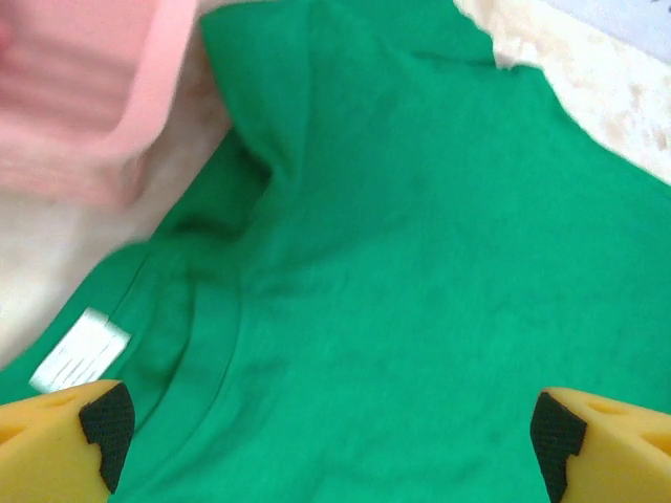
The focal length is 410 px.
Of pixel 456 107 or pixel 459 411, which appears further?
pixel 456 107

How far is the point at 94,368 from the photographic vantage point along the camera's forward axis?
16.7 centimetres

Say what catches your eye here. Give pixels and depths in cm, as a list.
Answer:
- blurred pink basket (84, 94): 19.0 cm
- ribbed collar (210, 356): 18.4 cm
- green t-shirt (419, 261): 23.0 cm
- small white label (78, 352): 16.6 cm

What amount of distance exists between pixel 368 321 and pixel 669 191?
11.17 inches

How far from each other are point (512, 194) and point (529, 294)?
0.065 metres

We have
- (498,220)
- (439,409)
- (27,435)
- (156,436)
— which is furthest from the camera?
(498,220)

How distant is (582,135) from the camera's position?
299 mm

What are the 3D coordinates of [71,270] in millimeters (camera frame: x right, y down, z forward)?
(-110, 7, 175)

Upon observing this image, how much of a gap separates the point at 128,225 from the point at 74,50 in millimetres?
88

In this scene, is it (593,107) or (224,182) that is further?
(593,107)

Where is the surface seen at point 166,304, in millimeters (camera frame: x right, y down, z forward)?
(-72, 22, 182)

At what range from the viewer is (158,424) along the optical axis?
0.171 m

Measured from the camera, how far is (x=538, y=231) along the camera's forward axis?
267 millimetres

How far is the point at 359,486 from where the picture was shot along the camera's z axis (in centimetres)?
19.5

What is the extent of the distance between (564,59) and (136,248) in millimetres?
332

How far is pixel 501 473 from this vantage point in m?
0.223

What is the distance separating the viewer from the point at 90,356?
0.167 metres

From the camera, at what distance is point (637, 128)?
32.8 cm
